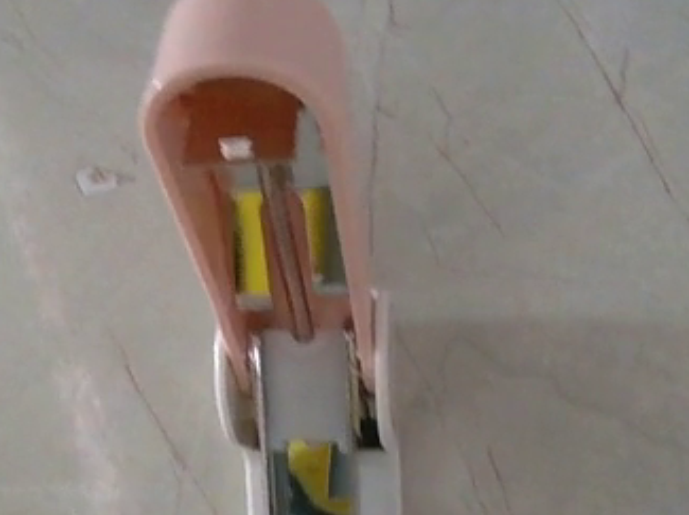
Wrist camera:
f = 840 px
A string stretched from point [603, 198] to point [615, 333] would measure 2.3 centimeters.
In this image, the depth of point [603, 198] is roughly 14.5 centimeters.
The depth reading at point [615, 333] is 14.6 centimeters.
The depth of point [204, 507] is 15.5 centimeters.
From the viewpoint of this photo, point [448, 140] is 14.8 centimeters away.
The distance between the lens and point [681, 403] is 14.6 centimeters.
